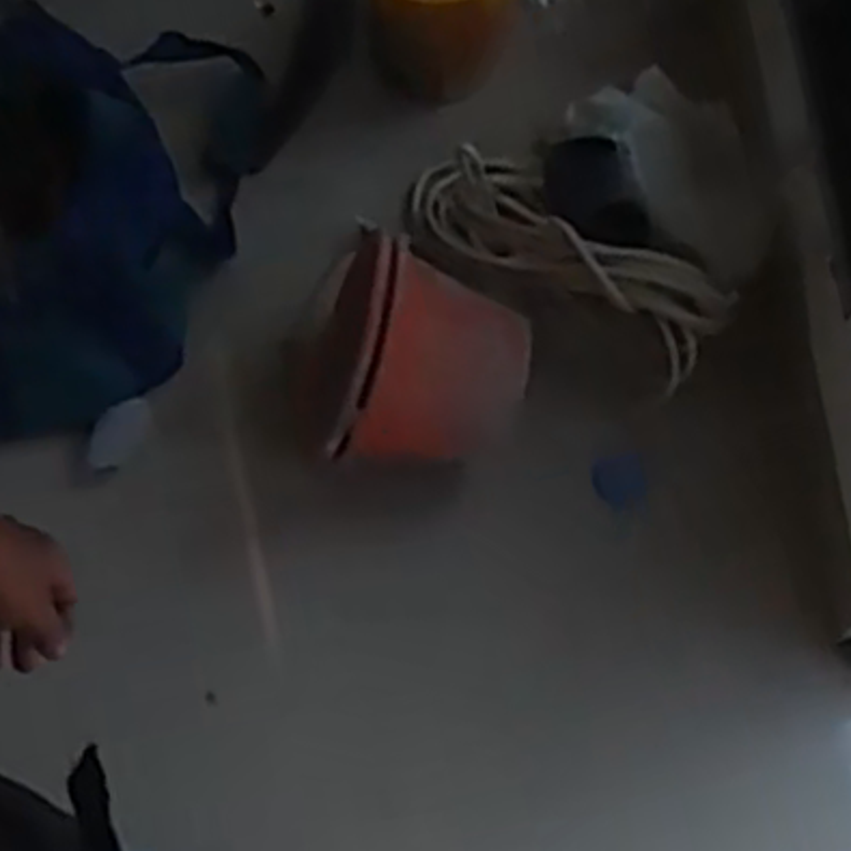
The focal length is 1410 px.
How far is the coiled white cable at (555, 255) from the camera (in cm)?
157.5
